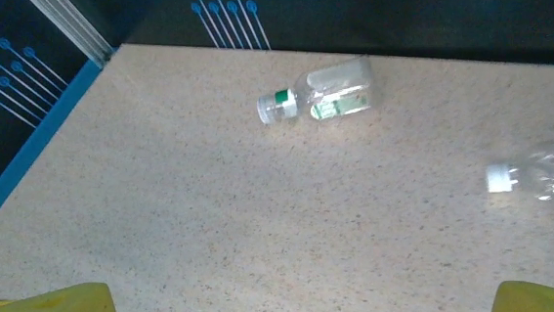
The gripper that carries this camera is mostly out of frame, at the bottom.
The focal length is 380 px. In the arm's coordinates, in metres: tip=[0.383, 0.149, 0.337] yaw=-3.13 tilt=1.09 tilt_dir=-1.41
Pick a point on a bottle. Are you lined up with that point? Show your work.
Bottle: pixel (337, 91)
Where the gripper would land, going straight down: below the image
Gap right in the image ≈ -0.023 m
Gap up in the image ≈ 0.331 m
Image right, in the arm's axes = (cos(yaw), sin(yaw)) = (cos(-3.13), sin(-3.13)) = (-1.000, -0.012)
Image up, in the arm's axes = (-sin(yaw), cos(yaw)) = (0.012, -1.000)
Move = gap right × image right + gap up × image up = -0.023 × (-1.000, -0.012) + 0.331 × (0.012, -1.000) = (0.027, -0.331) m
Target = tip + move = (0.383, 0.149) + (0.027, -0.331) = (0.410, -0.182) m
Distance to move = √(0.027² + (-0.331)²) = 0.332 m
Lined up (within 0.02 m)? 0.332 ≥ 0.02, so no
